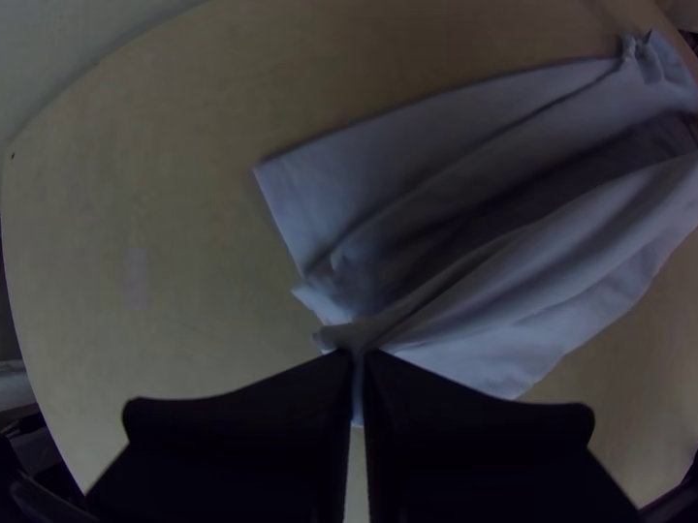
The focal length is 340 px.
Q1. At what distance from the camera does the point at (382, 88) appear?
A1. 231 millimeters

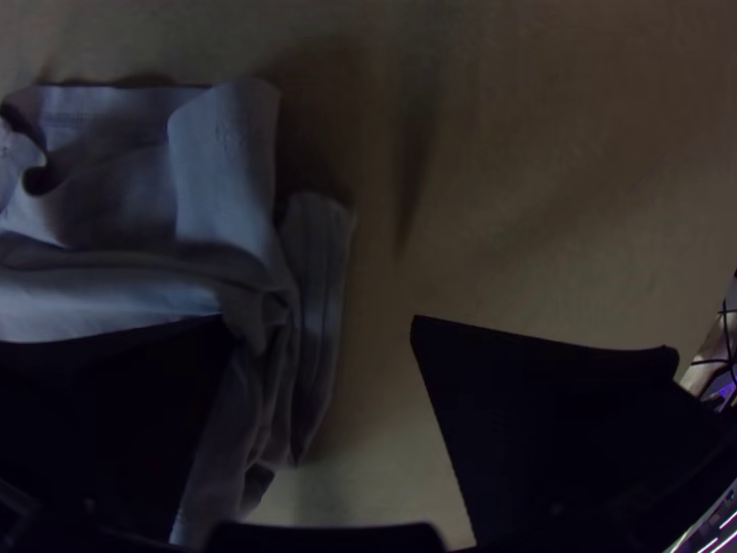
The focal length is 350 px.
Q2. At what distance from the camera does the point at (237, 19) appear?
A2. 85 millimeters

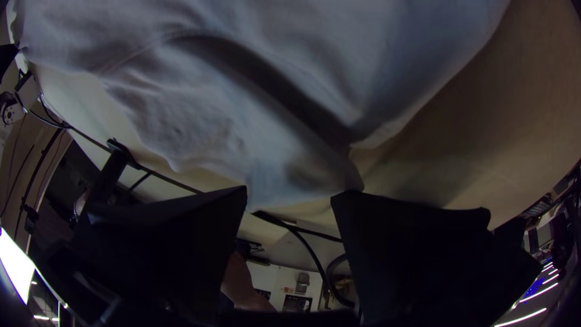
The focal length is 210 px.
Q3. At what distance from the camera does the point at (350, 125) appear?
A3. 91 millimeters

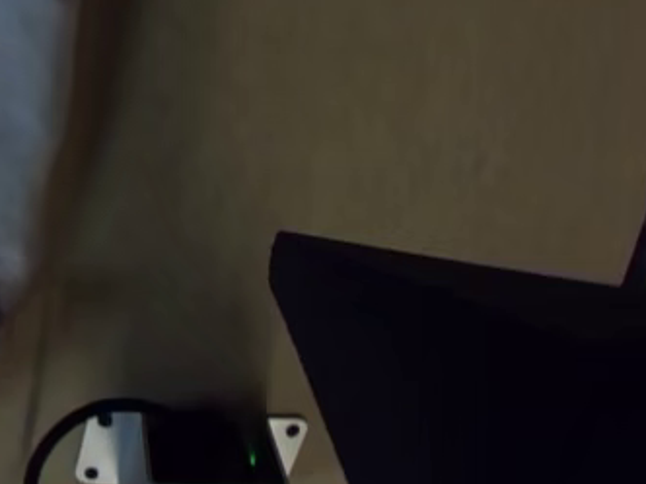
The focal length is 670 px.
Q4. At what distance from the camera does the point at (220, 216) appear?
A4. 293 millimeters

